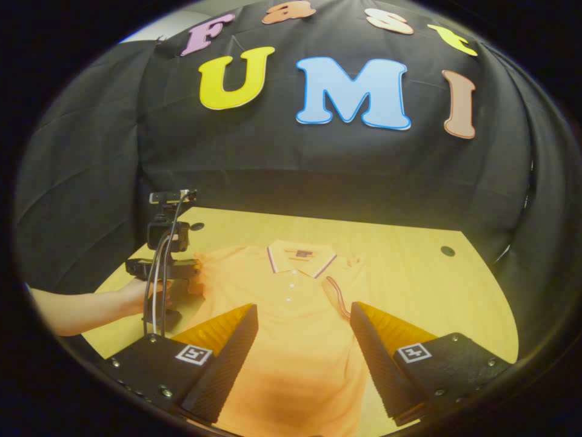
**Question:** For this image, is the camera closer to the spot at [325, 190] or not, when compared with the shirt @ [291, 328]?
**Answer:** no

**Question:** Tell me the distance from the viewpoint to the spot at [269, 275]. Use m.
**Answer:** It's roughly 0.429 metres from the lens.

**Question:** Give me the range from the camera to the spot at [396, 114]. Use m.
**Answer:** Looks like 0.451 metres.

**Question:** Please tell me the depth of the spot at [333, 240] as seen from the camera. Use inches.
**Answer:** 22.1 inches from the camera.

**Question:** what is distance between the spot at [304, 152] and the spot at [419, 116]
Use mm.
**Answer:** Looks like 408 millimetres.

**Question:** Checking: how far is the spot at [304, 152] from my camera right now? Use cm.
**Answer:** It's about 58.6 centimetres away.

